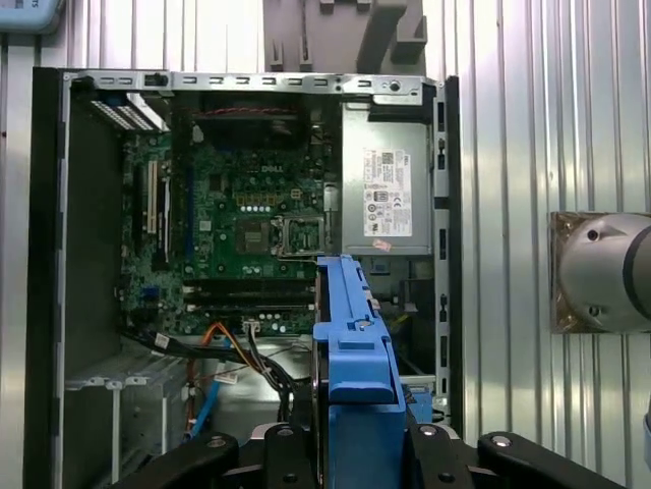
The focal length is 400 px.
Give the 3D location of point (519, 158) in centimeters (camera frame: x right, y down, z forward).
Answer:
(25.7, -12.1, 52.8)

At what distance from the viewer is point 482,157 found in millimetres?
526

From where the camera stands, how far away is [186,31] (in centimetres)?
51.5

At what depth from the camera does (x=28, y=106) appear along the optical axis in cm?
50.2

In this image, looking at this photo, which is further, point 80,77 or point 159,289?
point 159,289

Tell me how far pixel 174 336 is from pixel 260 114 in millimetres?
284

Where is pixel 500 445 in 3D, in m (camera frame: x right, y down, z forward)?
(0.049, 0.053, 0.109)

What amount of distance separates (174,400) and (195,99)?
0.278 m

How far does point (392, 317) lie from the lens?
0.474 m

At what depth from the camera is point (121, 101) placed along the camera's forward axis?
14.29 inches

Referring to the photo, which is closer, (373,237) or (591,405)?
(373,237)

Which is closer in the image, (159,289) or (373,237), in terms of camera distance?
(373,237)

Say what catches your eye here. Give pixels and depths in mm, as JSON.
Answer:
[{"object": "motherboard", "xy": [244, 223], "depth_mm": 489}, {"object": "disk", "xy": [351, 337], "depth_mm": 125}]

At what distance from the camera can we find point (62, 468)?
0.328 meters

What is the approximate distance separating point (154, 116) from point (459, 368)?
399 mm

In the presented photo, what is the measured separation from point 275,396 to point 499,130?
45.0 cm

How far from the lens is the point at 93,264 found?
39.6 centimetres

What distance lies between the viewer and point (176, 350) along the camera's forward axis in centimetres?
41.6
